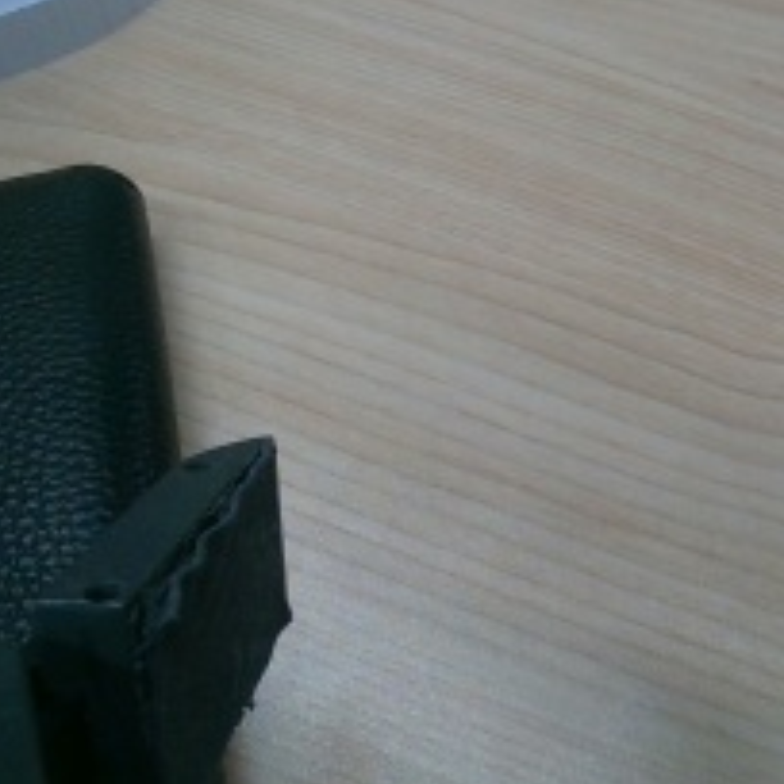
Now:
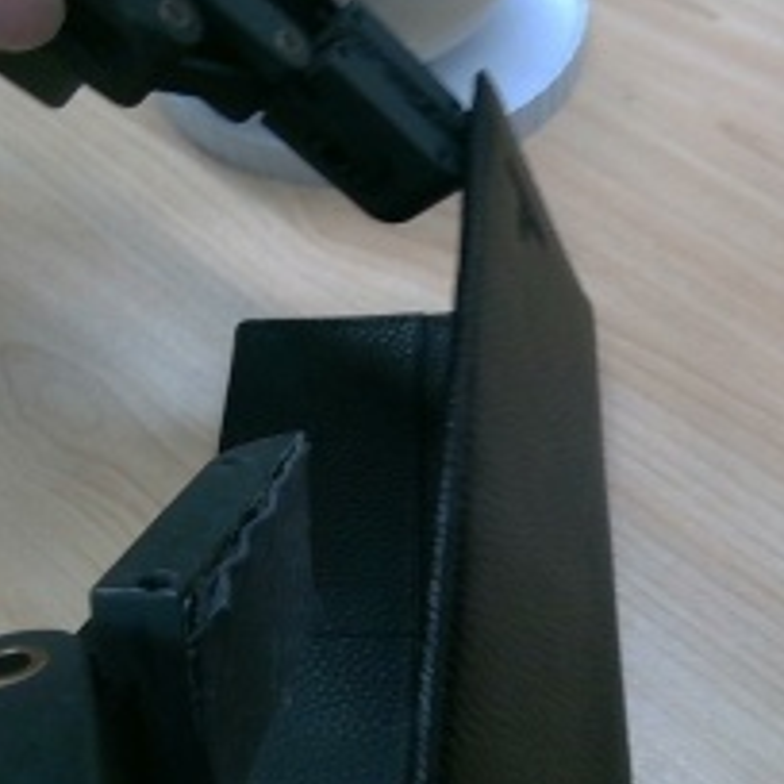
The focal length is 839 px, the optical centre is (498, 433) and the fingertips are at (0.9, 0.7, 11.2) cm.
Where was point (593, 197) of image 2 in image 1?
[215, 72]
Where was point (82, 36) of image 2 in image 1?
out of view
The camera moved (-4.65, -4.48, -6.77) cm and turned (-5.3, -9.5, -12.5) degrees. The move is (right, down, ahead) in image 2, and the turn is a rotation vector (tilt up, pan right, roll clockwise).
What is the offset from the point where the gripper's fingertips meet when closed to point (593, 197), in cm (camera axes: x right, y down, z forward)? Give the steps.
Same point in image 1: (215, 72)
Lens distortion: small
With the camera's turn undone = (215, 72) rotated by (5.3, 9.5, 12.5) degrees = (445, -49)
Parallax in y = -49 - 197 = -246 px
Pixels from centre = -49 - 433 = -482 px
Depth = (focal length * move down - pixels from centre * move ahead) / parallax = (839 * (-4.48) - (-482) * (-6.77)) / (-246) = (-3758.72 - 3263.14) / (-246) = -7021.86 / (-246) = 28.5 cm
Right of the camera = (x - centre x) * depth / focal length = (593 - 498) * 28.5 / 839 = 3.2 cm
Down from the camera = (y - centre y) * depth / focal length = (197 - 433) * 28.5 / 839 = -8.0 cm
Offset = (right, down, depth) - fingertips = (3.2, -8.0, 28.5) - (0.9, 0.7, 11.2) = (2.3, -8.7, 17.3) cm
Between the fingers? no
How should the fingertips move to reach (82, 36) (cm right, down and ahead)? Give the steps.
Same point in image 1: out of view, so can't triangulate
Estimated depth ~ 15.8 cm
Right of the camera = (x - centre x) * depth / focal length = (82 - 498) * 15.8 / 839 = -7.8 cm
Down from the camera = (y - centre y) * depth / focal length = (36 - 433) * 15.8 / 839 = -7.5 cm
Offset = (right, down, depth) - fingertips = (-7.8, -7.5, 15.8) - (0.9, 0.7, 11.2) = (-8.7, -8.2, 4.6) cm
Between the fingers? no
